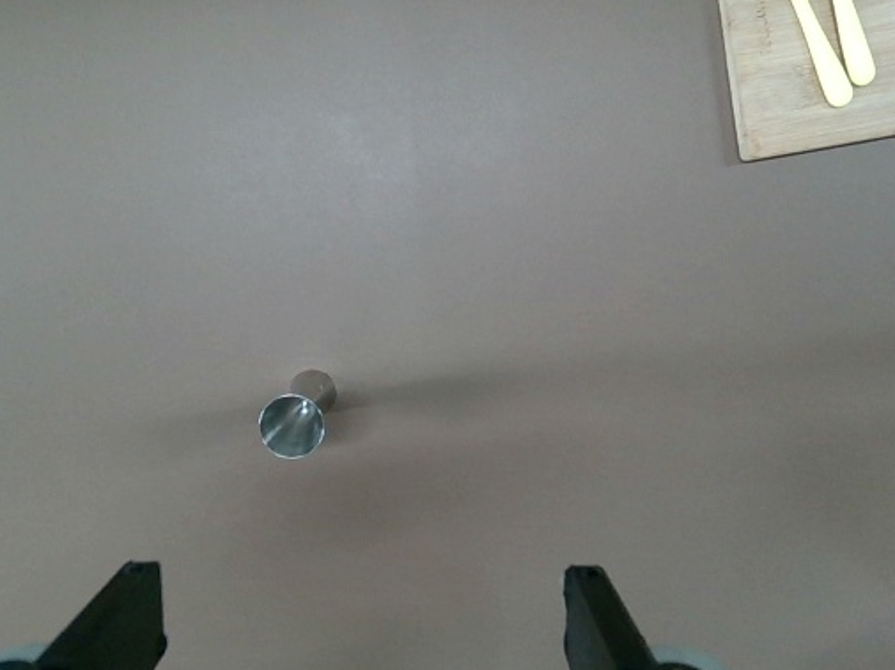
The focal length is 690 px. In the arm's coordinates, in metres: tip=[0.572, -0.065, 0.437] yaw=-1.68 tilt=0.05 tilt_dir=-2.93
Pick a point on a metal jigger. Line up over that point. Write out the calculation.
Metal jigger: pixel (293, 431)
Going straight down, the gripper lands at: (392, 318)
Gap right in the picture ~ -0.073 m
Gap up in the picture ~ -0.066 m
Picture right, in the arm's axes = (cos(yaw), sin(yaw)) = (cos(-1.68), sin(-1.68)) = (-0.109, -0.994)
Picture up, in the arm's axes = (-sin(yaw), cos(yaw)) = (0.994, -0.109)
Move = gap right * picture right + gap up * picture up = -0.073 * (-0.109, -0.994) + (-0.066) * (0.994, -0.109) = (-0.058, 0.080) m
Goal = tip + move = (0.572, -0.065) + (-0.058, 0.080) = (0.514, 0.015) m
Length of the move = sqrt((-0.058)**2 + 0.080**2) = 0.099 m
Lined up already (within 0.02 m)? 0.099 >= 0.02, so no
